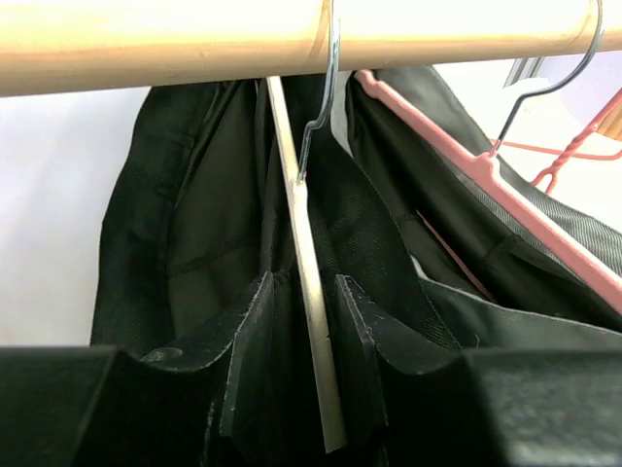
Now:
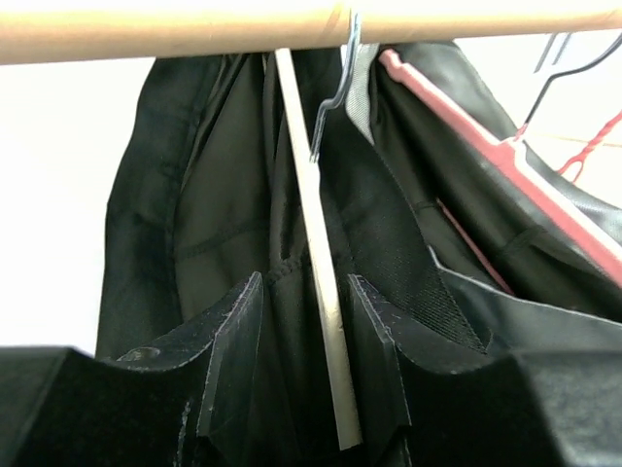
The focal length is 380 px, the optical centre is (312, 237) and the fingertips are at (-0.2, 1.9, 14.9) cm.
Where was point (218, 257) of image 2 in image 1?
[209, 273]
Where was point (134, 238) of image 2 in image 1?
[128, 256]
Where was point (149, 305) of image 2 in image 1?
[141, 320]
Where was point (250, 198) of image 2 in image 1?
[241, 217]
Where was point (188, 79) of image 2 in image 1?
[183, 104]
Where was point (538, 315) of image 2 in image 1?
[525, 323]
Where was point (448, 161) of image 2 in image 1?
[427, 176]
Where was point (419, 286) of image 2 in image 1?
[402, 294]
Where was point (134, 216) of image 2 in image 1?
[128, 234]
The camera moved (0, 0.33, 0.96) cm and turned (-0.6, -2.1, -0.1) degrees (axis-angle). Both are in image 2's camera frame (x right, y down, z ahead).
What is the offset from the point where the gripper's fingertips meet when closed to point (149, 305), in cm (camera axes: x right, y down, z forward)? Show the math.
Match in image 1: (141, 320)
Lens distortion: small
With the camera's turn undone = (141, 320) rotated by (0.6, 2.1, 0.1) degrees = (158, 314)
Shift in x = 158 - 149 = 9 px, too small to triangulate
Depth by eye: about 19.6 cm
Right of the camera = (x - centre x) * depth / focal length = (149 - 312) * 19.6 / 380 = -8.4 cm
Down from the camera = (y - centre y) * depth / focal length = (305 - 237) * 19.6 / 380 = 3.5 cm
Offset = (right, down, depth) - fingertips = (-8.4, 3.5, 19.6) - (-0.2, 1.9, 14.9) = (-8.2, 1.6, 4.7) cm
Would closing now pinch that exact spot? no
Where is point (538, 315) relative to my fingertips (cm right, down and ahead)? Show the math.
Match in image 1: (525, 323)
Lens distortion: small
With the camera's turn undone = (525, 323) rotated by (0.6, 2.1, 0.1) degrees = (543, 321)
Shift in y = 321 - 315 = 6 px, too small to triangulate
Depth by eye: about 16.3 cm
Right of the camera = (x - centre x) * depth / focal length = (538 - 312) * 16.3 / 380 = 9.7 cm
Down from the camera = (y - centre y) * depth / focal length = (315 - 237) * 16.3 / 380 = 3.3 cm
Offset = (right, down, depth) - fingertips = (9.7, 3.3, 16.3) - (-0.2, 1.9, 14.9) = (9.9, 1.4, 1.4) cm
Would closing now pinch that exact spot? no
